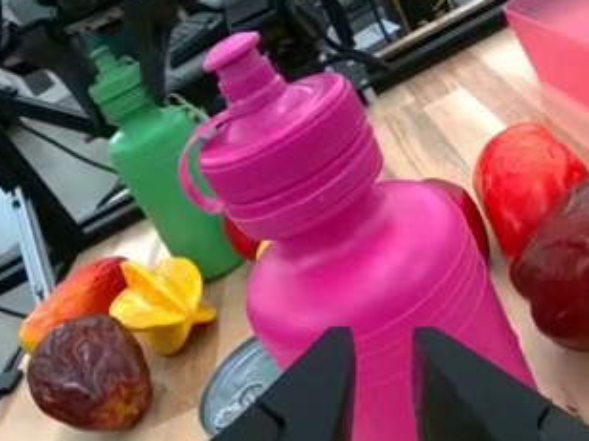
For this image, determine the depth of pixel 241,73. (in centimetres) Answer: 16.3
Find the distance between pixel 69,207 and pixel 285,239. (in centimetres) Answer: 73.7
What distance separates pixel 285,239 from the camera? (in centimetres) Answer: 17.3
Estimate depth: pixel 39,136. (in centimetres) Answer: 80.2
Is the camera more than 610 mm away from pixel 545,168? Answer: No.
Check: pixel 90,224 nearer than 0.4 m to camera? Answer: No.
